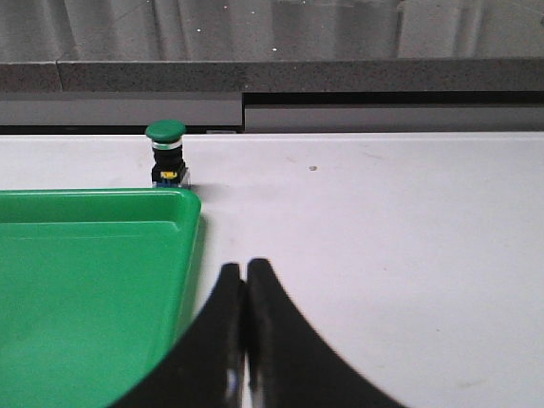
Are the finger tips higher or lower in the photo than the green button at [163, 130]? lower
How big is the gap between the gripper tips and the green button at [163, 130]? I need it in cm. ~33.7cm
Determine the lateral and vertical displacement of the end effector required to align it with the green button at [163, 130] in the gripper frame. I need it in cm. 7.9cm left, 4.8cm down
